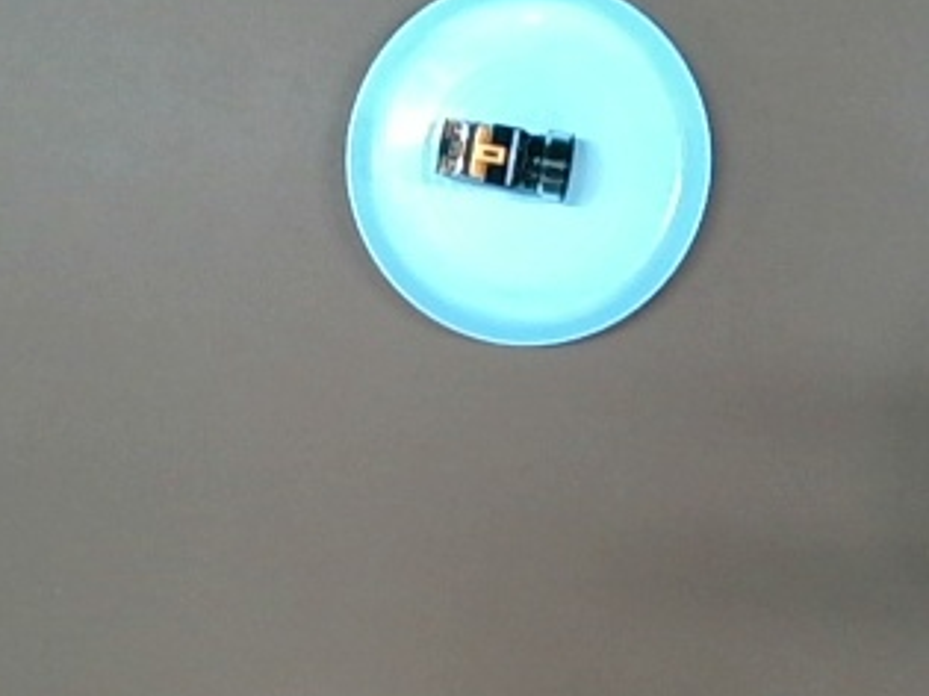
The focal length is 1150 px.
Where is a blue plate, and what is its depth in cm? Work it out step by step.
Position in the image: (526, 51)
Opposite edges: (349, 160), (709, 160)
Apparent span = 709 − 349 = 360 px
Physical span ≈ 18.4 cm
Distance from the camera = focal length × physical span ÷ apparent span = 1150 × 18.4 ÷ 360 = 58.8 cm
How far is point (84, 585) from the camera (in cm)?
64.3
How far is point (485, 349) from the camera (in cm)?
61.3
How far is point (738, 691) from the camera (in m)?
0.637
